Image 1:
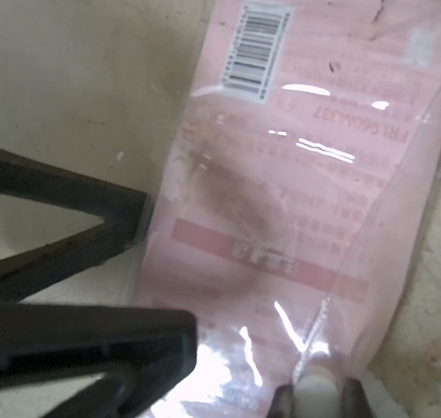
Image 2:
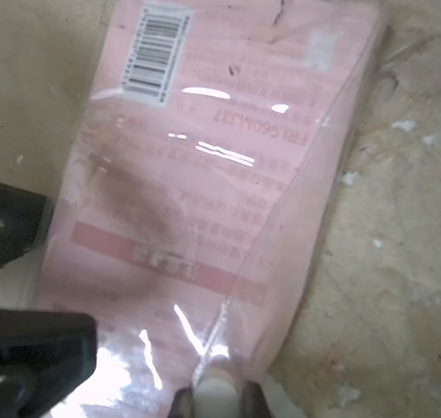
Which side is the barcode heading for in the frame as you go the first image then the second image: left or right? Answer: left
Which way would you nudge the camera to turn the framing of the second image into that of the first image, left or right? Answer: left
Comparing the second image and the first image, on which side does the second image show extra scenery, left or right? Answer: right
